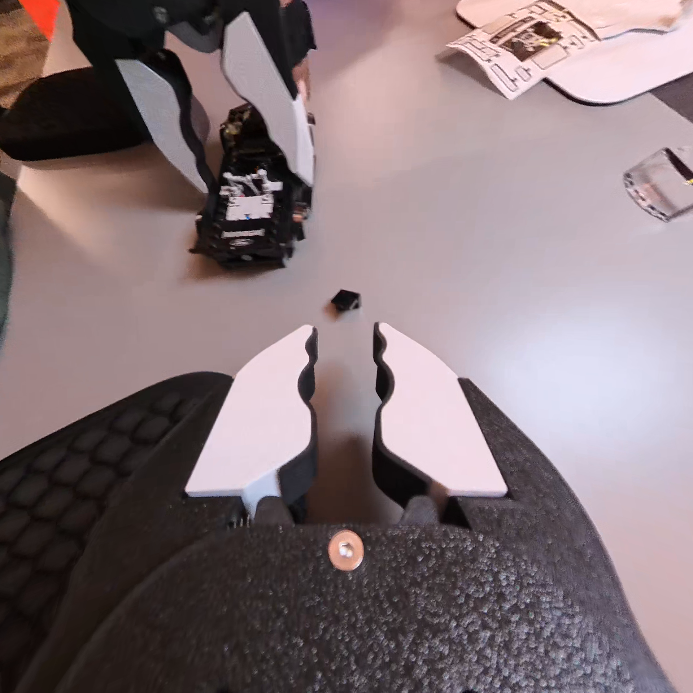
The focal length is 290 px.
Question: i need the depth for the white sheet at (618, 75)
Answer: approx. 9.8 inches

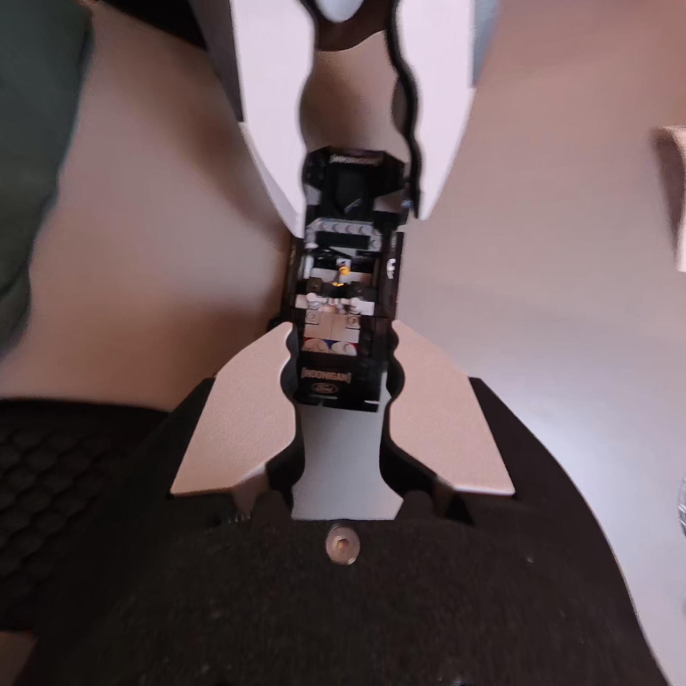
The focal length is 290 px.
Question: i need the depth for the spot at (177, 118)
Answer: approx. 8.6 inches

